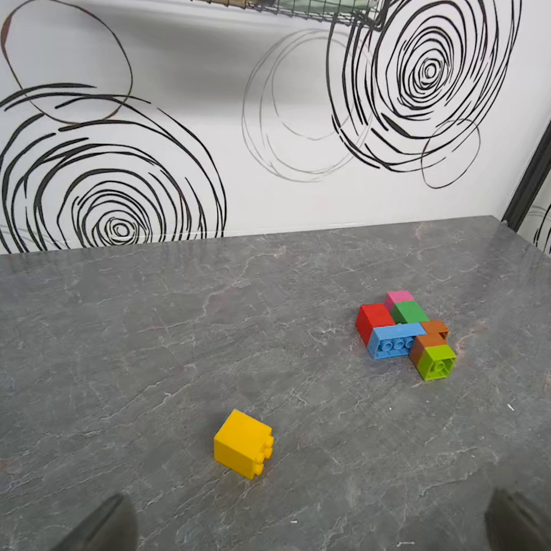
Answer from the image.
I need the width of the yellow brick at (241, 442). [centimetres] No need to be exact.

5 centimetres

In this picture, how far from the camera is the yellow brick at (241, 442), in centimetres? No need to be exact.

32 centimetres

